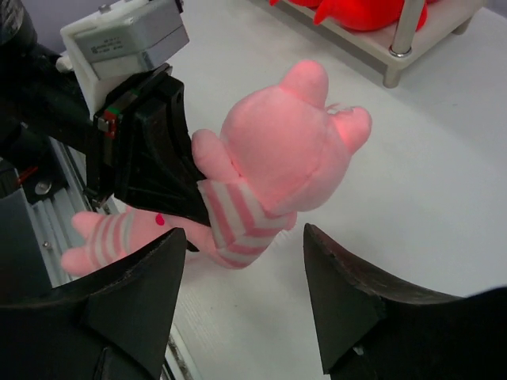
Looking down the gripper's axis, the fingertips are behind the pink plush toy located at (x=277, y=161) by 81 millimeters.
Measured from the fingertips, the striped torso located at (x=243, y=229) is 94 millimeters away.
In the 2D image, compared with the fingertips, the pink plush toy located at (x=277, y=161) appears higher.
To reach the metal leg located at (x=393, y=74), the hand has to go right.
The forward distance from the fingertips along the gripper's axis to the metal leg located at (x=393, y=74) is 355 millimeters.
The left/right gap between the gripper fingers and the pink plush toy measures 22 millimeters right.
